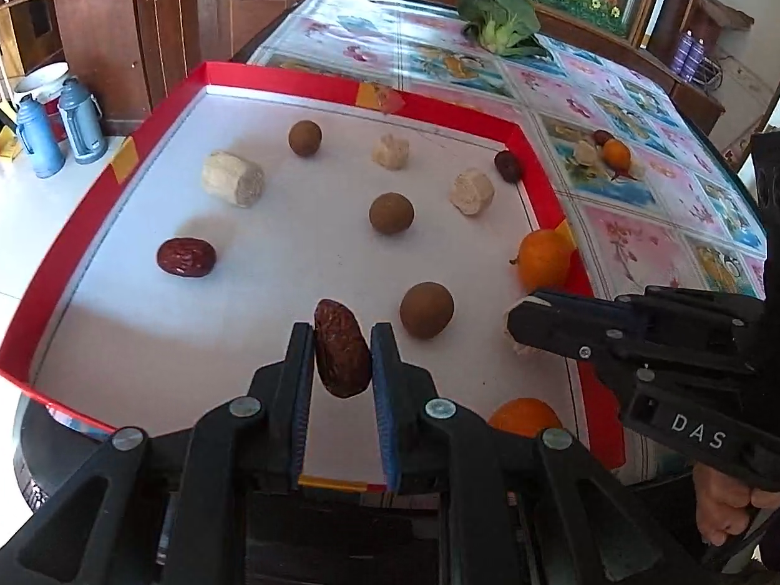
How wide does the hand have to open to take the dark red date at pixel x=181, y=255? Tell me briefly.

Around 1.8 centimeters, I'd say.

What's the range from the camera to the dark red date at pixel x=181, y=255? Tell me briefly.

16.0 centimeters.

